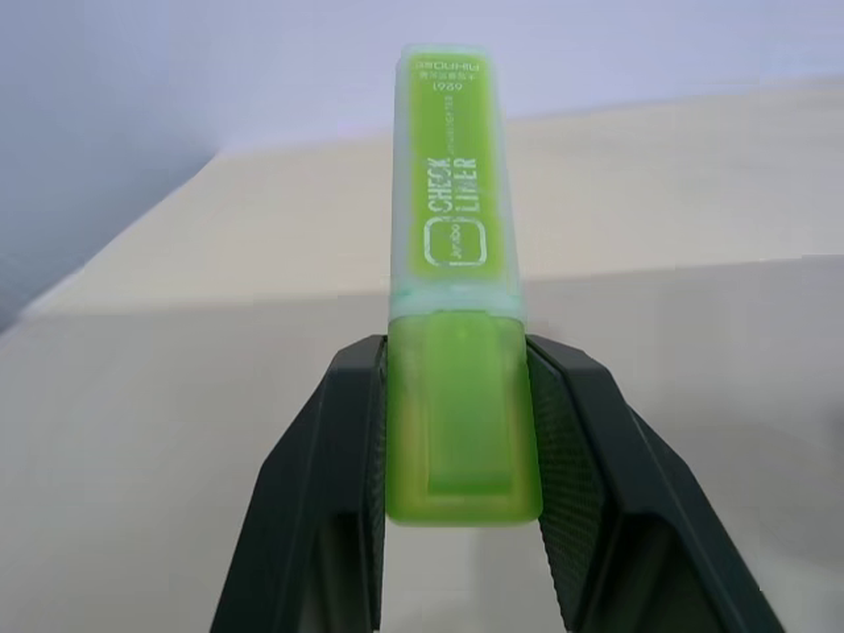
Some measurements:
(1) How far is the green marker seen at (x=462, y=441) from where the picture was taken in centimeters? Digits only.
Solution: 8.5
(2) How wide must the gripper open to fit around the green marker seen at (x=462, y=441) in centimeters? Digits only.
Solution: 2.5
